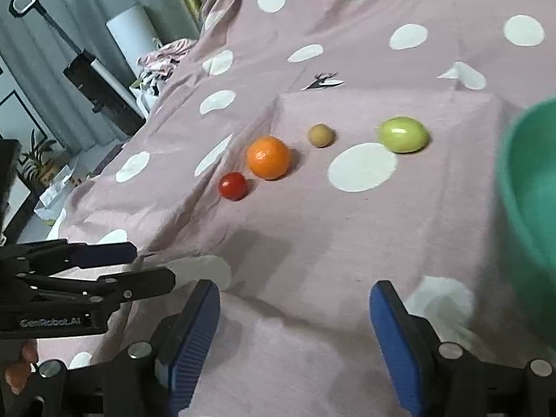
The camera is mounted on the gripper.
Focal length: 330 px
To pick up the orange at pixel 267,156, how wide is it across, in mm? 46 mm
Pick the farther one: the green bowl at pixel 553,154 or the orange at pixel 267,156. the orange
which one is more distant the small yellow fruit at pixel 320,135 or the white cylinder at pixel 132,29 the white cylinder
